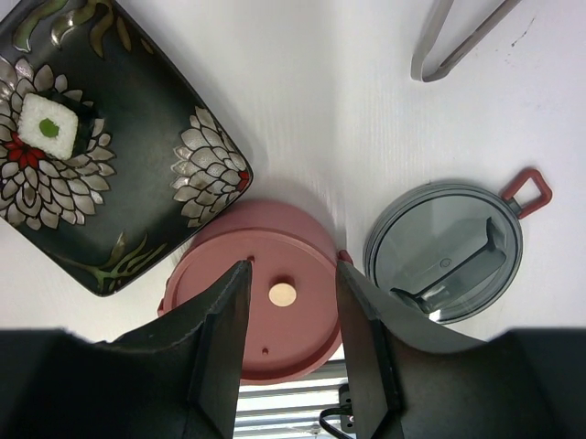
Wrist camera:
Which of these two is further from the camera: the point at x=200, y=144, the point at x=216, y=283? Answer in a sentence.
The point at x=200, y=144 is further.

Which of these two is further from the camera: the point at x=363, y=186, the point at x=348, y=423? Answer in a sentence.
The point at x=348, y=423 is further.

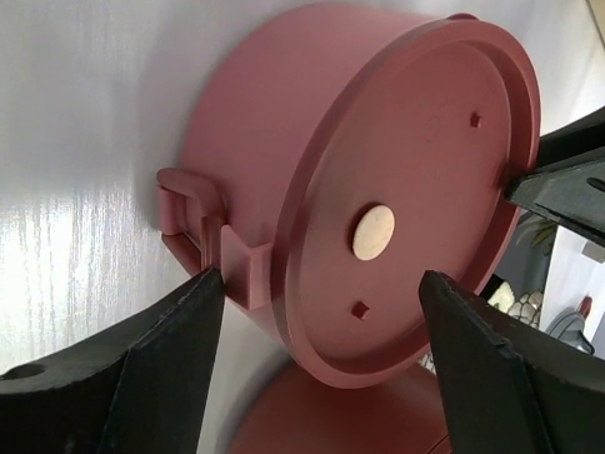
Which of these two is further from the camera: the point at x=129, y=259, the point at x=255, y=400? Answer in a sentence.
The point at x=255, y=400 is further.

Which of these two is further from the camera: the point at x=358, y=108, the point at x=530, y=176? Answer in a sentence.
The point at x=530, y=176 is further.

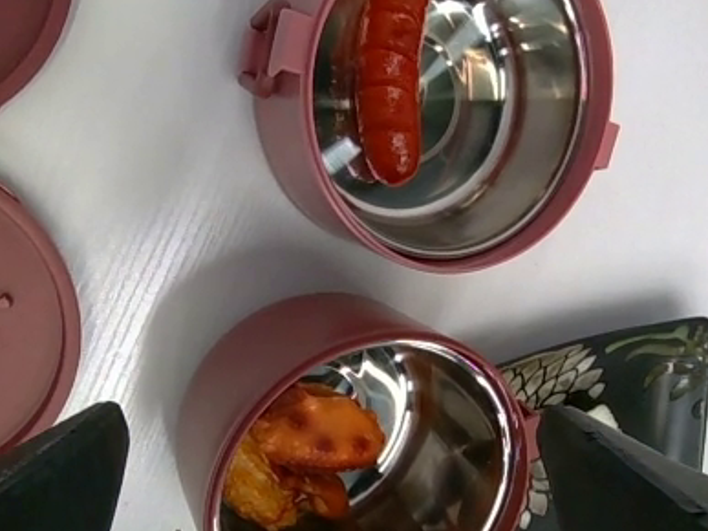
Which of these two is further from the camera: the point at x=152, y=75, the point at x=694, y=191? Answer in a sentence.
The point at x=694, y=191 is further.

Which of these two is further from the camera: the point at x=665, y=99, the point at x=246, y=376? Answer in a sentence.
The point at x=665, y=99 is further.

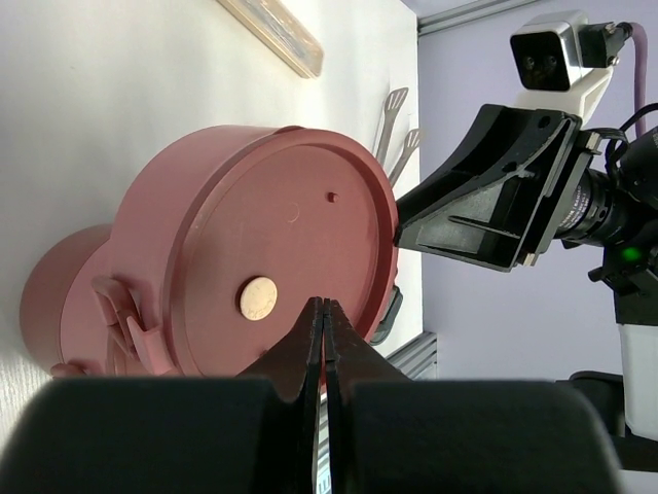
Which of these two is further from the camera: the point at x=120, y=306, the point at x=536, y=55? Answer in a sentence.
The point at x=536, y=55 is further.

Which of these two is further from the camera: the point at x=264, y=206, the point at x=68, y=68? Answer in a sentence.
The point at x=68, y=68 is further.

